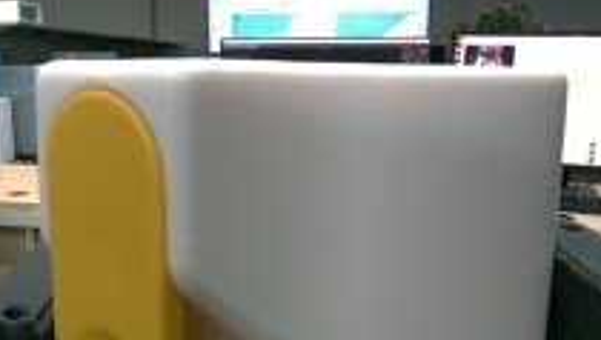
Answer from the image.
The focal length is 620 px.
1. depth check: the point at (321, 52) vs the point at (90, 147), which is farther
the point at (321, 52)
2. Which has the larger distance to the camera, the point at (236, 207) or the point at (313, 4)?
the point at (313, 4)
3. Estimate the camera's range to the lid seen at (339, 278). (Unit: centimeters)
6.1 centimetres
